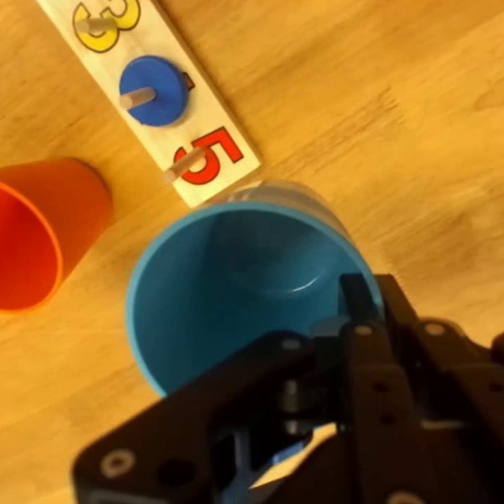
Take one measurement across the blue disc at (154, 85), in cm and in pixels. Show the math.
Physical size: about 3.8 cm
Opposite edges: (154, 55), (154, 127)
Size in pixels = 127 - 55 = 72 px
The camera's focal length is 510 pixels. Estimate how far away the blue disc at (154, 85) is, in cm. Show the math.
Depth = focal length * physical size / size in pixels = 510 * 3.8 / 72 = 26.9 cm
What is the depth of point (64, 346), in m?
0.393
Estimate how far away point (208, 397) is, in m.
0.100
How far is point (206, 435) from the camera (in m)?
0.091
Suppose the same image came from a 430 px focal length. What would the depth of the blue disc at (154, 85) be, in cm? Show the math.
Depth = focal length * physical size / size in pixels = 430 * 3.8 / 72 = 22.7 cm
